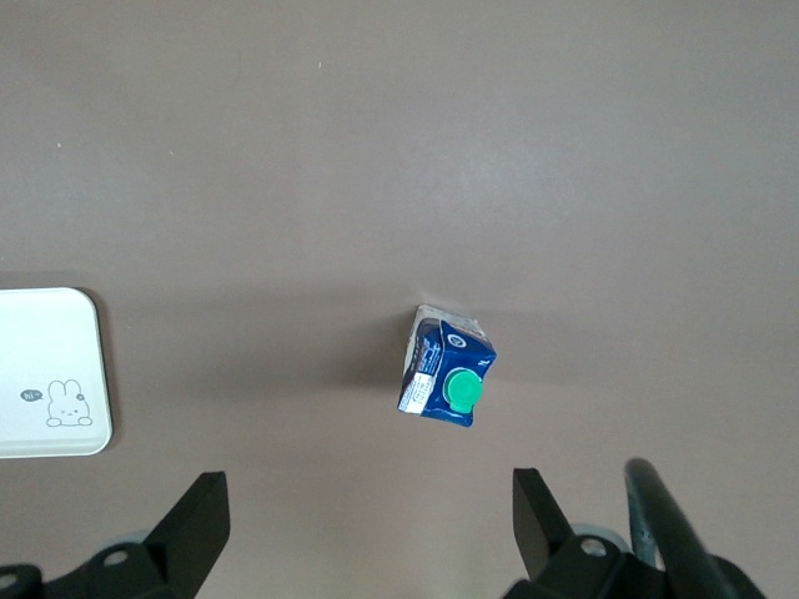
### After a 50 centimetres push forward along its pointing axis, is the end effector still shy of the milk at [443, 372]?
nope

### Looking at the gripper, is the milk at [443, 372] off to its left or its right?
right

